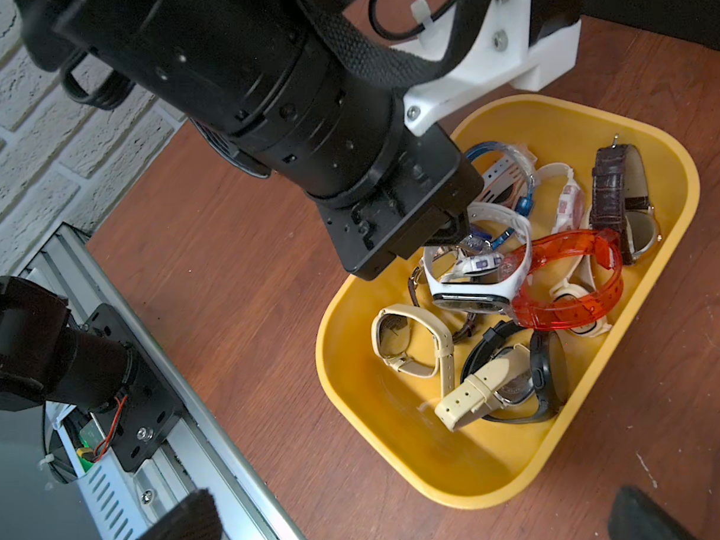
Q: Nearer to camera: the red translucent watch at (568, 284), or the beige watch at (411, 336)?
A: The red translucent watch
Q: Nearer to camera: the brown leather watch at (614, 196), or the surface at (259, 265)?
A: The brown leather watch at (614, 196)
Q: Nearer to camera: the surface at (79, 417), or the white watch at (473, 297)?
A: The white watch at (473, 297)
